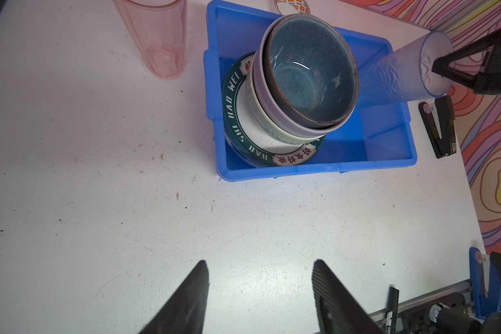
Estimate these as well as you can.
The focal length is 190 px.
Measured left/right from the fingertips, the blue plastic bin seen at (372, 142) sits 0.252 m right.
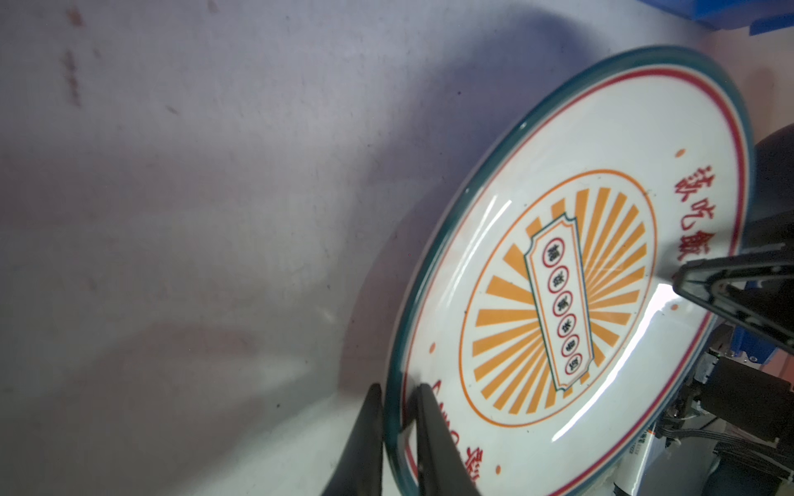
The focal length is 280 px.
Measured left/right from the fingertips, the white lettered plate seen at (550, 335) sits 0.074 m right.
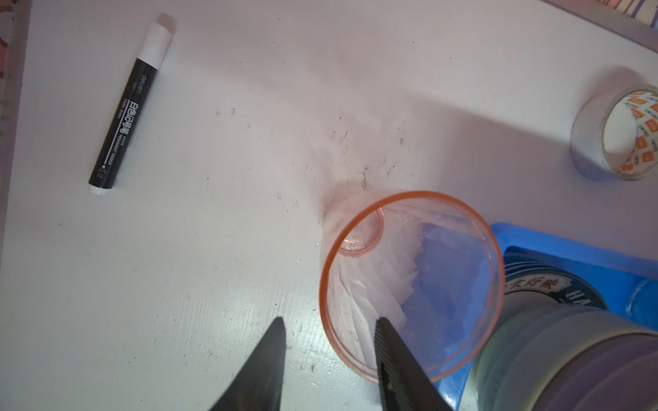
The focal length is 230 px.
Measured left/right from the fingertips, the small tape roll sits 0.271 m right.
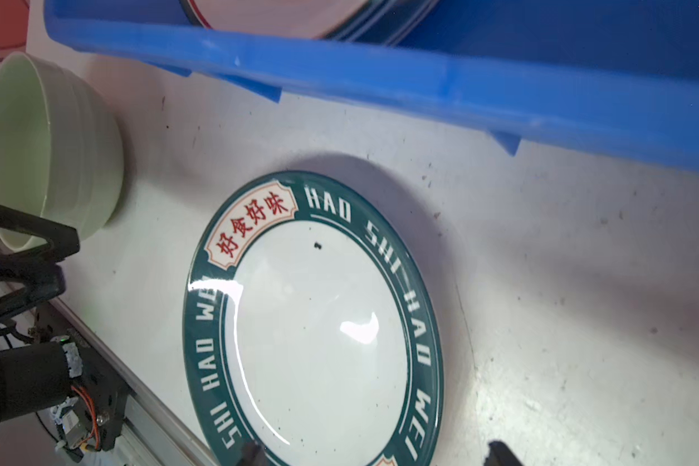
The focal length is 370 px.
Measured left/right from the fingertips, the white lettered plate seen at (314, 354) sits 0.037 m left.
